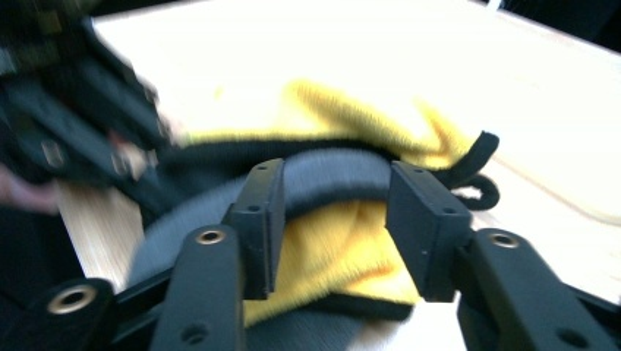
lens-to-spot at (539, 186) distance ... 23 centimetres
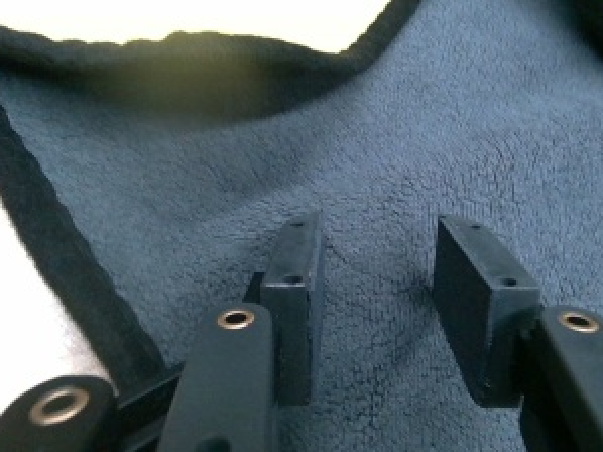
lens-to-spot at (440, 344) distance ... 10 centimetres
